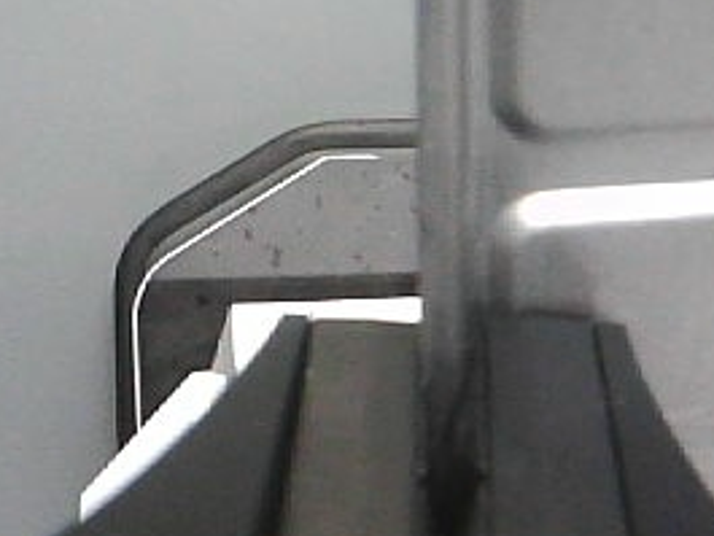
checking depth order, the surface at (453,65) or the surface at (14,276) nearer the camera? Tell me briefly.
The surface at (453,65) sits closer.

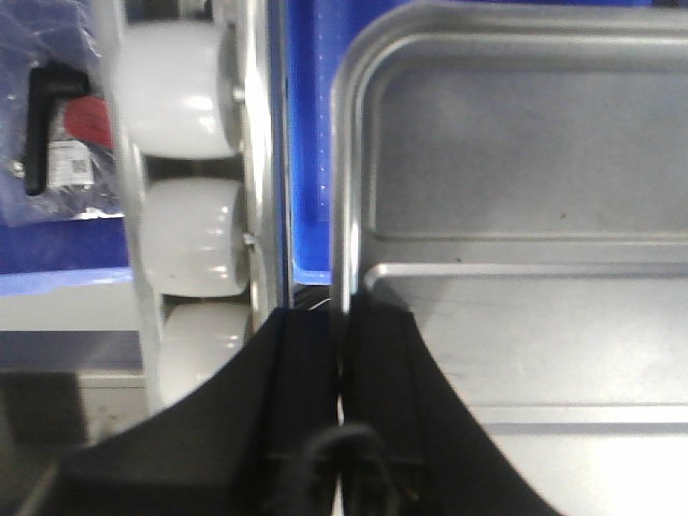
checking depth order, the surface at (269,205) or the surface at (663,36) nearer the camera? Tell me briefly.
The surface at (663,36) sits closer.

